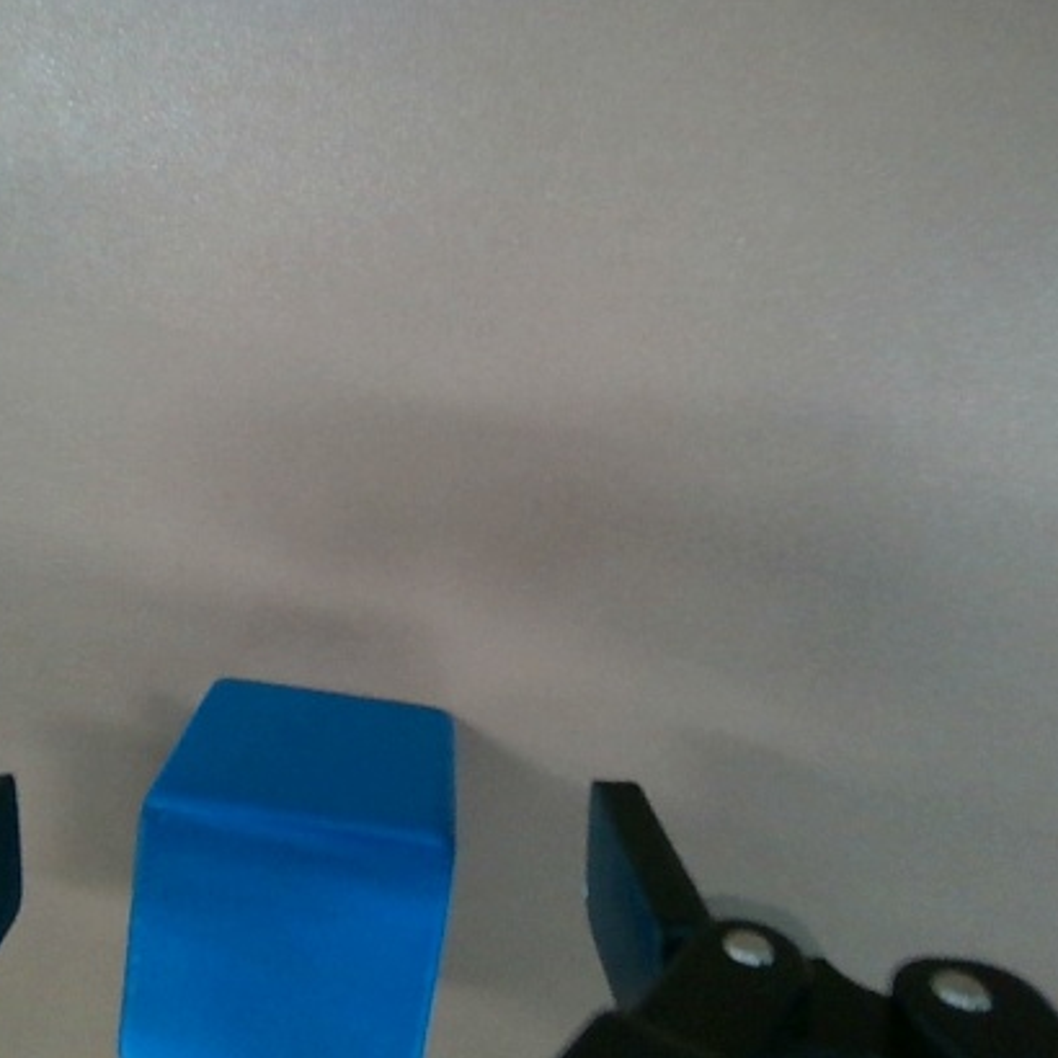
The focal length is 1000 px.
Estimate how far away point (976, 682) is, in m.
0.184
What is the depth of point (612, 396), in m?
0.180
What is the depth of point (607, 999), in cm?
20.0
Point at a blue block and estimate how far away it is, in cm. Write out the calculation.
Position in the image: (298, 827)
Endpoints: (138, 866), (446, 894)
Size in the image = √((446 − 138)² + (894 − 866)²) = 309 px
Actual size ≈ 4.6 cm
Distance = focal length × actual size ÷ size in the image = 1000 × 4.6 ÷ 309 = 14.9 cm
